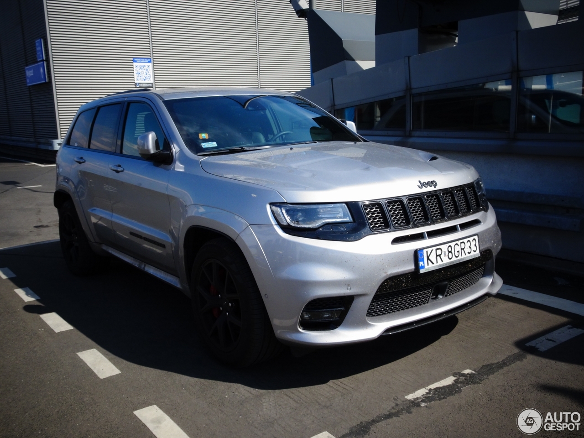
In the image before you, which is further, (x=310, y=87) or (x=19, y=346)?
(x=310, y=87)

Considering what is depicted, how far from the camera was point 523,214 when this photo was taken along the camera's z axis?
17.2ft

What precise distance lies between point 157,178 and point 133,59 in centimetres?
1955

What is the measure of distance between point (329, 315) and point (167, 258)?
1.52 m

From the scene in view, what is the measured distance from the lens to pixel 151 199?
13.1 ft

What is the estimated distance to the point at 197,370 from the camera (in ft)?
11.3

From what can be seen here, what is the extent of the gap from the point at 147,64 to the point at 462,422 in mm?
21635

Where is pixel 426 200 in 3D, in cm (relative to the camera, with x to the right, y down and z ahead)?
(79, -11, 316)

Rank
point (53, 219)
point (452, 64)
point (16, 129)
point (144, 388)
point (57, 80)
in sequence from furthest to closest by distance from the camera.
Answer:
point (16, 129)
point (57, 80)
point (53, 219)
point (452, 64)
point (144, 388)

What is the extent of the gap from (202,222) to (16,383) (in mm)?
1531

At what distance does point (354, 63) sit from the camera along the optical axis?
12680mm

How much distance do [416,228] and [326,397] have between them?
107 cm

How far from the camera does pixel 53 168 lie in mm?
18609

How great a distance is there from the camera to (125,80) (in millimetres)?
21906

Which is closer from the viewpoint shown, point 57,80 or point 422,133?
point 422,133

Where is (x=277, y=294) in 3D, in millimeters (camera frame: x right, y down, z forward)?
(-78, 405, 2914)

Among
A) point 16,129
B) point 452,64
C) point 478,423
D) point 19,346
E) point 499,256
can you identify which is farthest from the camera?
point 16,129

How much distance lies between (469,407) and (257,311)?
49.0 inches

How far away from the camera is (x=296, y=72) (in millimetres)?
26094

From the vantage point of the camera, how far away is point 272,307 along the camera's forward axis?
296 centimetres

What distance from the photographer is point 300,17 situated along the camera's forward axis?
1439 centimetres

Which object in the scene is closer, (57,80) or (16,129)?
(57,80)

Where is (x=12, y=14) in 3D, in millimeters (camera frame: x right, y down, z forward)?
(-11631, -8517, 22469)
